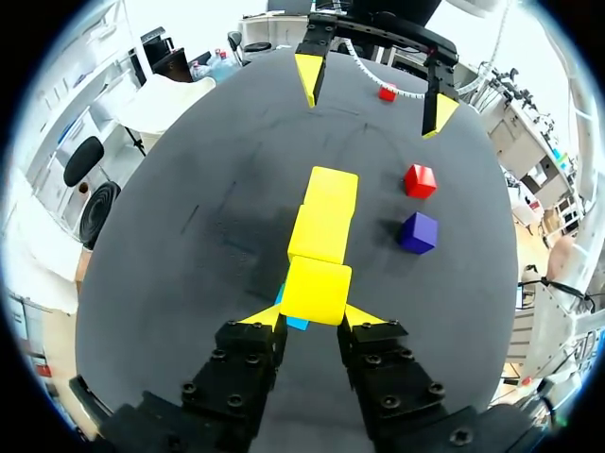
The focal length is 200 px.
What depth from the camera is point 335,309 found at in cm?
9.0

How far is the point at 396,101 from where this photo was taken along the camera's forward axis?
330 mm

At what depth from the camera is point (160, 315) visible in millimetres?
162

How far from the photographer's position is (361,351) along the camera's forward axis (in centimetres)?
6.7

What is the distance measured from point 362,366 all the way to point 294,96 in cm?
39.2

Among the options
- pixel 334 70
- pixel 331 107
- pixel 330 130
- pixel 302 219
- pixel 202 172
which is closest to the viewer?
pixel 302 219

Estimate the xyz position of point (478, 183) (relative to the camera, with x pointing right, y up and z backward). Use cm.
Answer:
(30.5, 8.7, -26.1)

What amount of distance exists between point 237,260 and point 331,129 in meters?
0.226

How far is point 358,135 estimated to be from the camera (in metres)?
0.271

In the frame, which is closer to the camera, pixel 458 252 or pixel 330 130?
pixel 458 252

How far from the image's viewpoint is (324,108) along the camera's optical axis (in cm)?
29.6

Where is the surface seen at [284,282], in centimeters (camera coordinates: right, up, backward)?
(-2.7, -5.0, -18.8)

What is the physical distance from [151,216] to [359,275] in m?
0.272

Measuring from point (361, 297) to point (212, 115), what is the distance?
37.0 centimetres

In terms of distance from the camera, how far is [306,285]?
3.79 inches

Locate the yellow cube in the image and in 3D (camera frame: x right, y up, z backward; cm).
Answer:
(318,290), at (0.3, -2.9, -9.5)

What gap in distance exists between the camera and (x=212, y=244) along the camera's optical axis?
0.647 feet

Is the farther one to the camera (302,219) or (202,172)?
(202,172)
